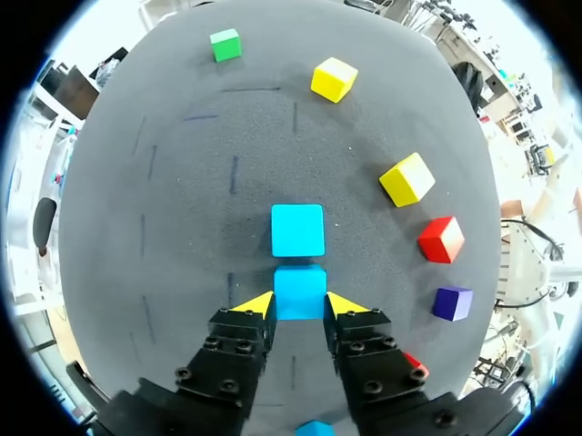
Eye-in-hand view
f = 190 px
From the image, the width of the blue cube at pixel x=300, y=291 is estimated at 0.029 meters.
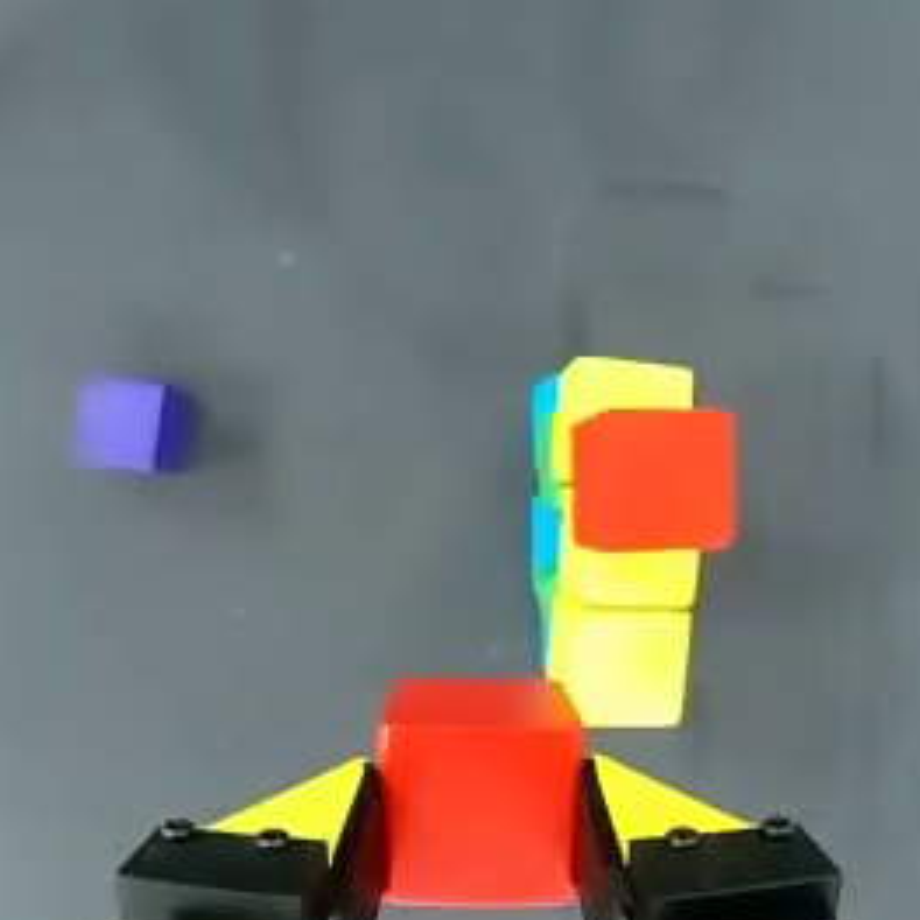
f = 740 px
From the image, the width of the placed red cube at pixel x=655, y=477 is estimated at 0.036 meters.
